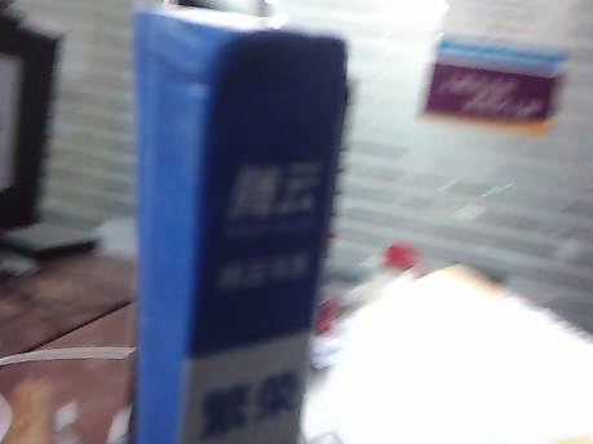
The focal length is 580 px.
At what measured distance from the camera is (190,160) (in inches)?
2.25

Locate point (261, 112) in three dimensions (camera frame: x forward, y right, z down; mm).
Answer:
(58, -3, -11)

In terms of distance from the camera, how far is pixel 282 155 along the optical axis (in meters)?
0.060

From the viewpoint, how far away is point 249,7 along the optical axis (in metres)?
1.531

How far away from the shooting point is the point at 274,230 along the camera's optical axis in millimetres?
63

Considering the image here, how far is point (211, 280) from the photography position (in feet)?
0.199

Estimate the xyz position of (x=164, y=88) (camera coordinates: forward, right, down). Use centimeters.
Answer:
(5.8, -1.3, -1.3)

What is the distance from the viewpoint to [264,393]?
7.0cm

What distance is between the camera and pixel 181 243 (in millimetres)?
60

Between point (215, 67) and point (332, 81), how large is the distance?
0.044 feet

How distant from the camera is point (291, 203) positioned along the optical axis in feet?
0.206

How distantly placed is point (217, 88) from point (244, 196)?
1.1 cm

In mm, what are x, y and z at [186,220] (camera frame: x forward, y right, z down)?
(58, -11, 0)

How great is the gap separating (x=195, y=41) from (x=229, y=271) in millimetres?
23

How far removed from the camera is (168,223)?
0.061 metres

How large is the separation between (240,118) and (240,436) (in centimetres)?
3.8
